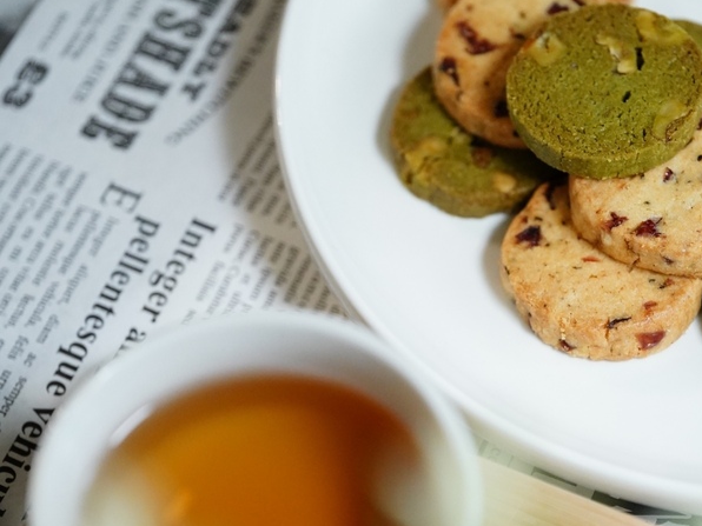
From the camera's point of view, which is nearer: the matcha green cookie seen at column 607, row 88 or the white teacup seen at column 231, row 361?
The white teacup.
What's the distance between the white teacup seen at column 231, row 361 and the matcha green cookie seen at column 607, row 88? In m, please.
Looks like 0.113 m.
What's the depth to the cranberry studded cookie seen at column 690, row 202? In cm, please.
About 35.3 cm.
